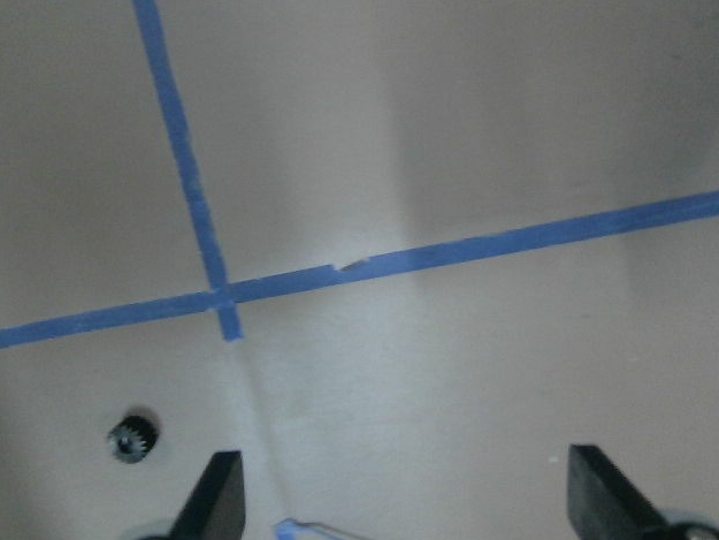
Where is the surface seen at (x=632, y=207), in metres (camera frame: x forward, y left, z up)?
(0.216, -0.111, 0.025)

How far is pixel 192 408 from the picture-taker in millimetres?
270

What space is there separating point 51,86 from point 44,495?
22.0cm

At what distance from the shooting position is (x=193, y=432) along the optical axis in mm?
273

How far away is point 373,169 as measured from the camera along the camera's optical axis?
22.7 cm

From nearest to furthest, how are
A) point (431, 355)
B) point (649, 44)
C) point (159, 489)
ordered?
point (649, 44) < point (431, 355) < point (159, 489)

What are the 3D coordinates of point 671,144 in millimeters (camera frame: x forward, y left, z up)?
(208, -122, 49)

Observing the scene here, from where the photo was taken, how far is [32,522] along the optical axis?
1.000 feet

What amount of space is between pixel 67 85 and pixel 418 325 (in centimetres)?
18.9

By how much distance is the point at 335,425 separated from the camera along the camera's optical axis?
0.261 m

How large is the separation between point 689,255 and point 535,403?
9.0 cm

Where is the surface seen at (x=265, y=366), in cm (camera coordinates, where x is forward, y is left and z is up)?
(25.8, 4.5, -4.7)

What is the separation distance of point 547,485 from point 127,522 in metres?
0.224

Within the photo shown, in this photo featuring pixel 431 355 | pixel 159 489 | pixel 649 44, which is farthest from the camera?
pixel 159 489

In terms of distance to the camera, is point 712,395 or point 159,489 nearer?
point 712,395

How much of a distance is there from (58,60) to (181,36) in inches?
2.31

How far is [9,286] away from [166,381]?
0.091 metres

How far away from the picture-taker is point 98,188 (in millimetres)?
246

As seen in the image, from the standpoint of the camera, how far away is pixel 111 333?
265 millimetres

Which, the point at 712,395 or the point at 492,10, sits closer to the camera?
the point at 492,10

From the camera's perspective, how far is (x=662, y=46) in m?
0.200

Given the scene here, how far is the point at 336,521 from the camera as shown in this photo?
275mm

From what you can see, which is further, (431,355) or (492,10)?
(431,355)
